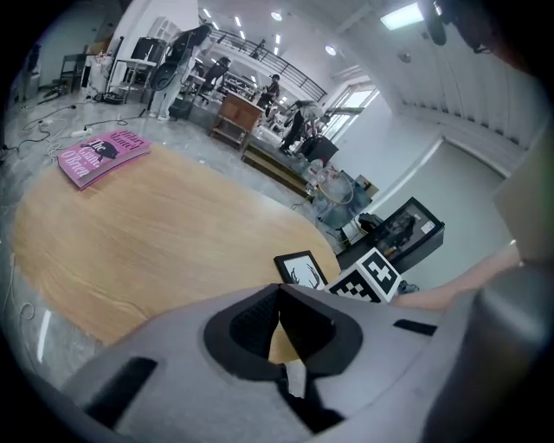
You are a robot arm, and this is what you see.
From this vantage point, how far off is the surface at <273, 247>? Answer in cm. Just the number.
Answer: 35
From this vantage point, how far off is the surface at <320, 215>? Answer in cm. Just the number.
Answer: 203
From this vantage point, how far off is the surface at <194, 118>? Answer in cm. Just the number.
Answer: 176
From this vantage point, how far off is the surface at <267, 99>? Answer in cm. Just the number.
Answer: 275
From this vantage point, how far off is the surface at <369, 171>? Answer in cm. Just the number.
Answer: 209
